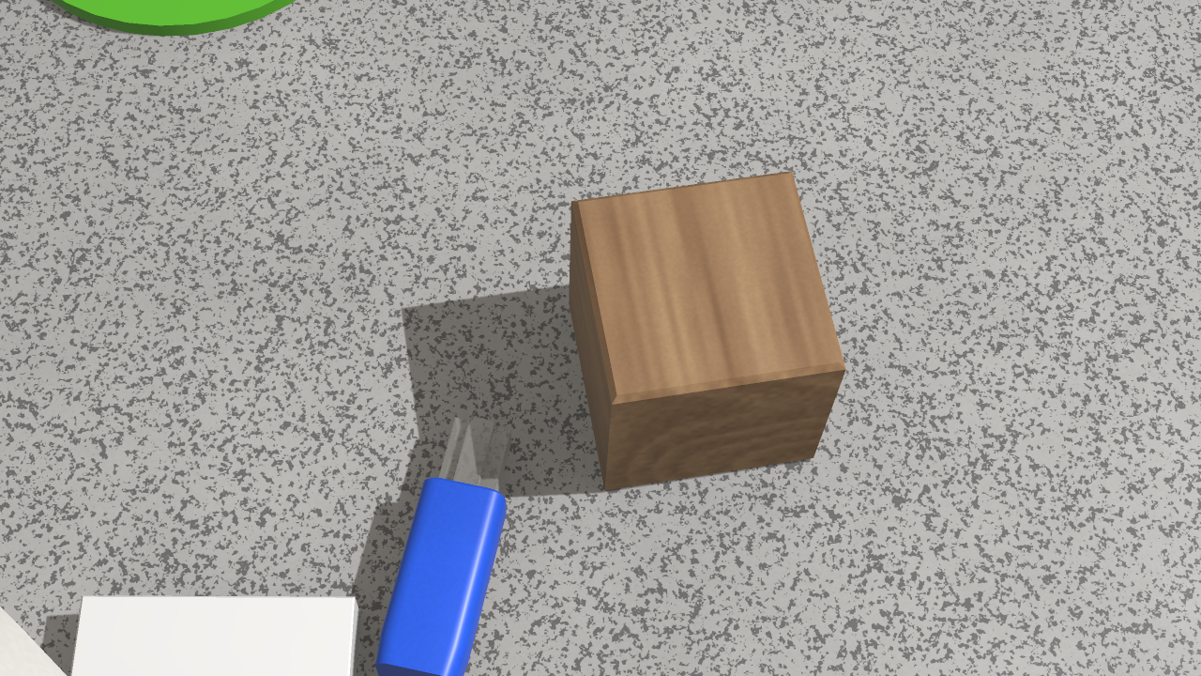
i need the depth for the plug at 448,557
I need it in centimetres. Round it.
32 cm
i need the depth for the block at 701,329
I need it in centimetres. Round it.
31 cm
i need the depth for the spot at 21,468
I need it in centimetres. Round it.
34 cm
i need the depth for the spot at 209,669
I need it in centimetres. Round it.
31 cm
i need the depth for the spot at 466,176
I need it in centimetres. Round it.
37 cm
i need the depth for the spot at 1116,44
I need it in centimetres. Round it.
40 cm
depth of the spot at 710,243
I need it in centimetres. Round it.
32 cm
